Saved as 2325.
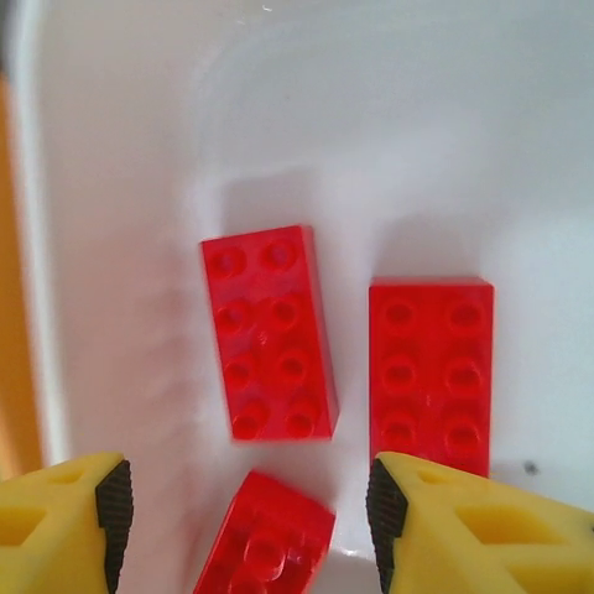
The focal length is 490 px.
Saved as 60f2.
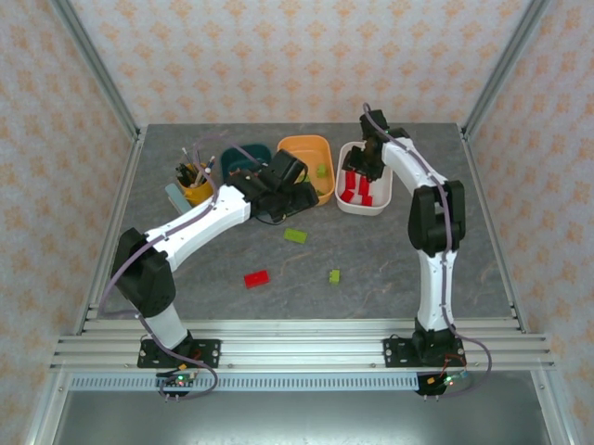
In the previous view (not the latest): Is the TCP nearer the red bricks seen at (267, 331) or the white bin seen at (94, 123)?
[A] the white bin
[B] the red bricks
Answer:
[B] the red bricks
